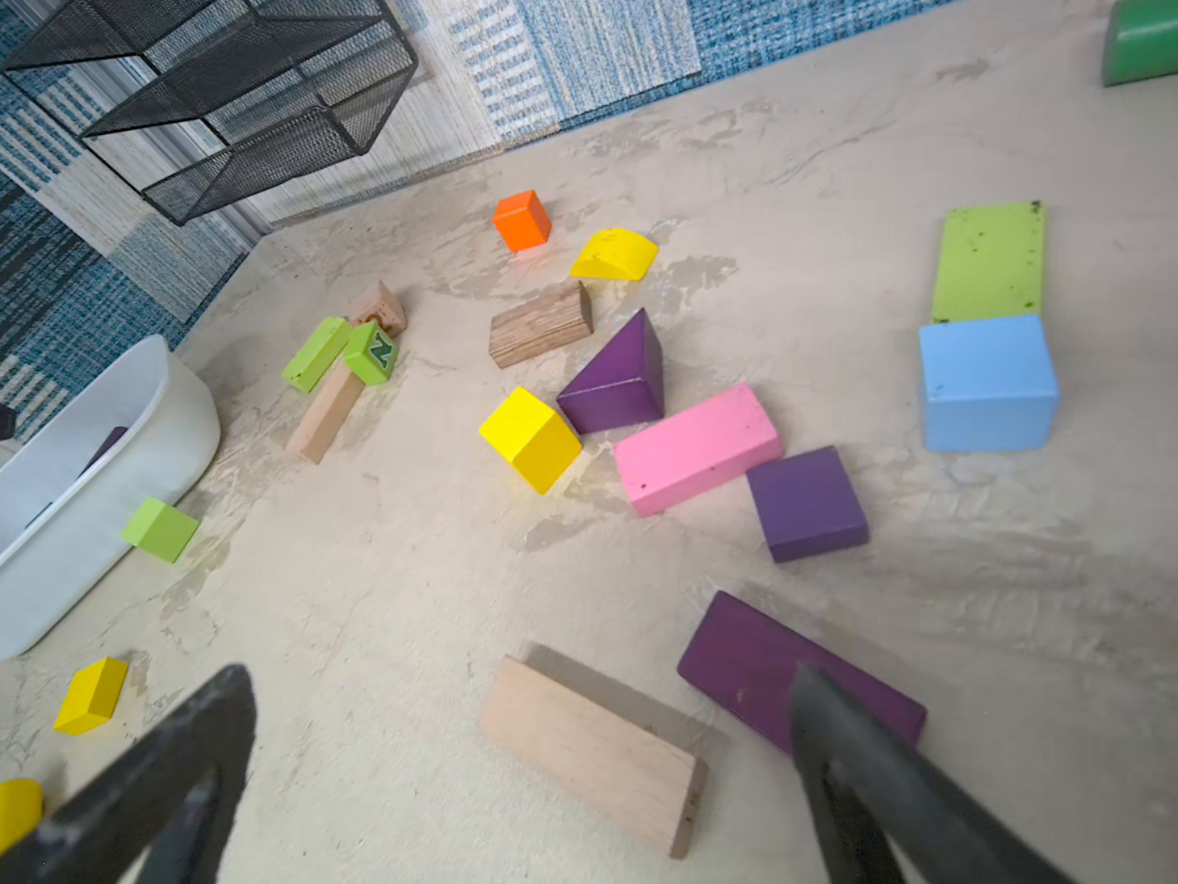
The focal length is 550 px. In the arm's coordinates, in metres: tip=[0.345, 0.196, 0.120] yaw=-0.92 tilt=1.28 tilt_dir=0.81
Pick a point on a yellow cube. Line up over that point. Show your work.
Yellow cube: at (529, 439)
Where the gripper would land: (680, 807)
Offset right in the image ≈ -0.037 m
Offset up in the image ≈ 0.125 m
Image right, in the arm's axes = (cos(yaw), sin(yaw)) = (cos(-0.92), sin(-0.92)) = (0.606, -0.796)
Image up, in the arm's axes = (-sin(yaw), cos(yaw)) = (0.796, 0.606)
Move = offset right · image right + offset up · image up = -0.037 · (0.606, -0.796) + 0.125 · (0.796, 0.606) = (0.077, 0.105) m
New position = tip + move = (0.345, 0.196) + (0.077, 0.105) = (0.422, 0.301) m
Length of the move = √(0.077² + 0.105²) = 0.130 m
Lined up before the move (within 0.02 m)? 0.130 ≥ 0.02, so no
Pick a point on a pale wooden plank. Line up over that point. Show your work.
Pale wooden plank: at (597, 755)
Where the gripper would land: (680, 807)
Offset right in the image ≈ -0.023 m
Offset up in the image ≈ 0.014 m
Image right, in the arm's axes = (cos(yaw), sin(yaw)) = (cos(-0.92), sin(-0.92)) = (0.606, -0.796)
Image up, in the arm's axes = (-sin(yaw), cos(yaw)) = (0.796, 0.606)
Move = offset right · image right + offset up · image up = -0.023 · (0.606, -0.796) + 0.014 · (0.796, 0.606) = (-0.003, 0.027) m
New position = tip + move = (0.345, 0.196) + (-0.003, 0.027) = (0.342, 0.223) m
Length of the move = √((-0.003)² + 0.027²) = 0.027 m
Lined up before the move (within 0.02 m)? 0.027 ≥ 0.02, so no
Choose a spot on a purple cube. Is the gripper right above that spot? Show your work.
Purple cube: at (805, 502)
Where the gripper would land: (680, 807)
Offset right in the image ≈ 0.059 m
Offset up in the image ≈ 0.074 m
Image right, in the arm's axes = (cos(yaw), sin(yaw)) = (cos(-0.92), sin(-0.92)) = (0.606, -0.796)
Image up, in the arm's axes = (-sin(yaw), cos(yaw)) = (0.796, 0.606)
Move = offset right · image right + offset up · image up = 0.059 · (0.606, -0.796) + 0.074 · (0.796, 0.606) = (0.095, -0.002) m
New position = tip + move = (0.345, 0.196) + (0.095, -0.002) = (0.440, 0.194) m
Length of the move = √(0.095² + (-0.002)²) = 0.095 m
Lined up (within 0.02 m)? 0.095 ≥ 0.02, so no
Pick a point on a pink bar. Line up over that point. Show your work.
Pink bar: at (696, 447)
Where the gripper would land: (680, 807)
Offset right in the image ≈ 0.029 m
Offset up in the image ≈ 0.107 m
Image right, in the arm's axes = (cos(yaw), sin(yaw)) = (cos(-0.92), sin(-0.92)) = (0.606, -0.796)
Image up, in the arm's axes = (-sin(yaw), cos(yaw)) = (0.796, 0.606)
Move = offset right · image right + offset up · image up = 0.029 · (0.606, -0.796) + 0.107 · (0.796, 0.606) = (0.103, 0.042) m
New position = tip + move = (0.345, 0.196) + (0.103, 0.042) = (0.448, 0.238) m
Length of the move = √(0.103² + 0.042²) = 0.111 m
Lined up before the move (within 0.02 m)? 0.111 ≥ 0.02, so no
